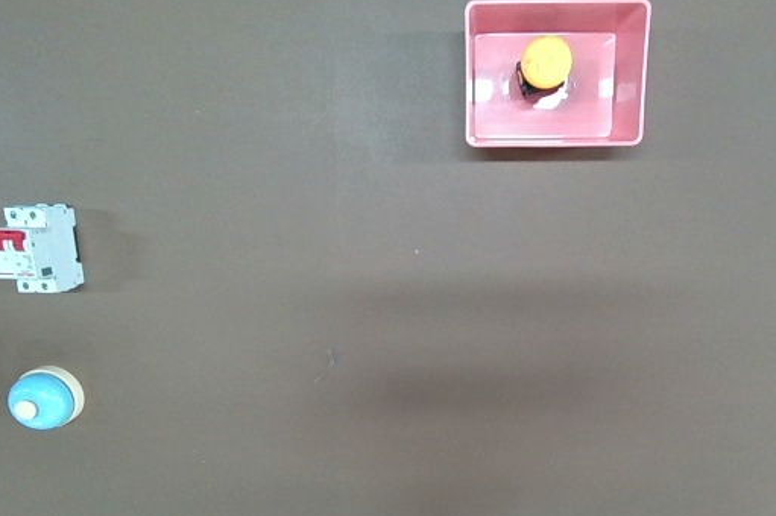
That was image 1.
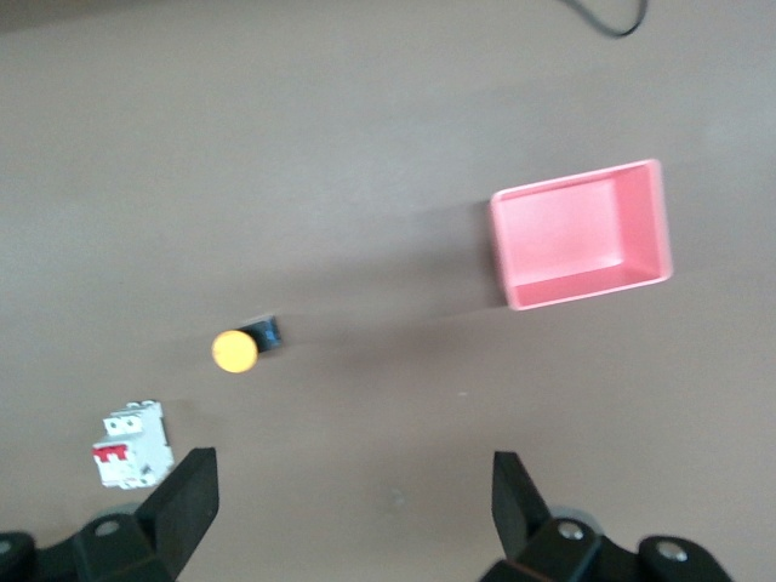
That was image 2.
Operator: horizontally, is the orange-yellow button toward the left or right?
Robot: Left.
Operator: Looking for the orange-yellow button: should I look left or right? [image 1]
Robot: Right.
